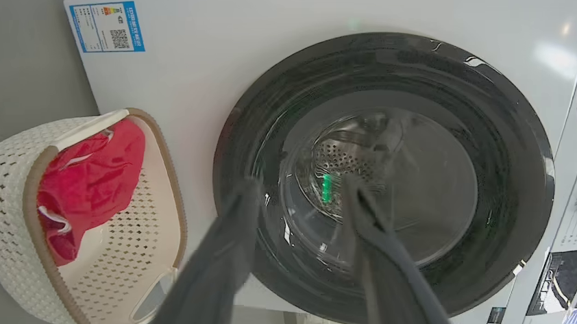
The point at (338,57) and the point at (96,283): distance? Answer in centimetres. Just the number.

45.5

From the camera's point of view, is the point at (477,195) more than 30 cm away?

yes

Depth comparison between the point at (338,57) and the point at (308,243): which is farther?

point at (308,243)

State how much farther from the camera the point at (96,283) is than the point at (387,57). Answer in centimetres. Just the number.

14.0

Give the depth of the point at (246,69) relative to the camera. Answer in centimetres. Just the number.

43.8

